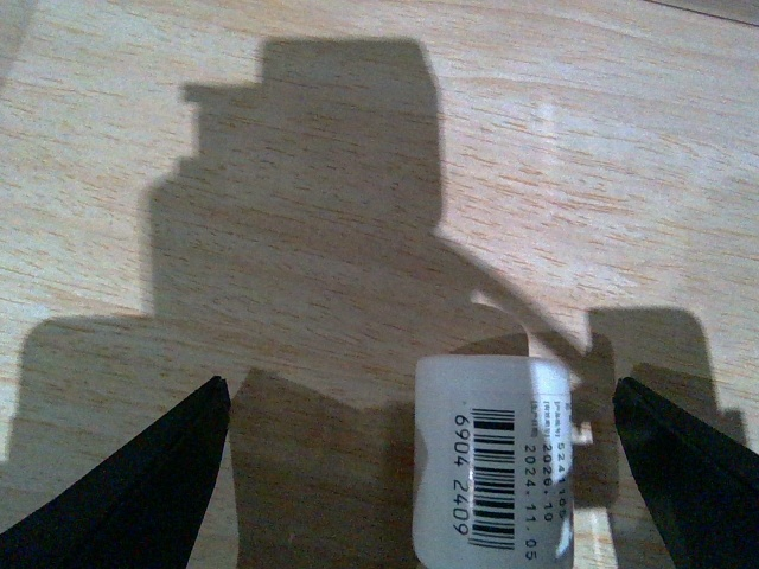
Which way, and how far, should the hand shift sideways to be centered on the small white medicine bottle at pixel x=492, y=464?
Right by 0.012 m.
